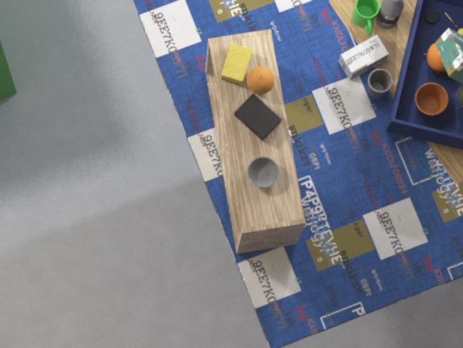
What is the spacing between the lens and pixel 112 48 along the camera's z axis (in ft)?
19.313

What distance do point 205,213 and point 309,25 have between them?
3.079 ft

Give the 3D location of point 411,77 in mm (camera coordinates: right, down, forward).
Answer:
(493, -265, 5057)

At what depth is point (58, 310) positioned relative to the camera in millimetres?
5715

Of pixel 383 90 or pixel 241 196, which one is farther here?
pixel 383 90

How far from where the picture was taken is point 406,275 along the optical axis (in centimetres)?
495.1

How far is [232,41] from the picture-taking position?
15.486 ft

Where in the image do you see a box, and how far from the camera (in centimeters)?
(257, 117), 464.9 centimeters

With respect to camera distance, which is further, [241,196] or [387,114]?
[387,114]

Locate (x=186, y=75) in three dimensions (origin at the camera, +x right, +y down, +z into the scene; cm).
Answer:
(-12.3, -27.0, 503.8)

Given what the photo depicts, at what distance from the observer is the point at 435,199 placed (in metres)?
4.995

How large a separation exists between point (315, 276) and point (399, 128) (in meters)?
0.457

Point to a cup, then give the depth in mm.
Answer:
[379,83], 5048 mm

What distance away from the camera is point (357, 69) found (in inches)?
196.26

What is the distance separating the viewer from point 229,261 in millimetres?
5766

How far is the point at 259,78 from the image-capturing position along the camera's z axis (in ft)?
15.209

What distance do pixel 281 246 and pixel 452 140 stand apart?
540 mm

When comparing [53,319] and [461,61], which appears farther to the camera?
[53,319]

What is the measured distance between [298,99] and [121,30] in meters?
1.047
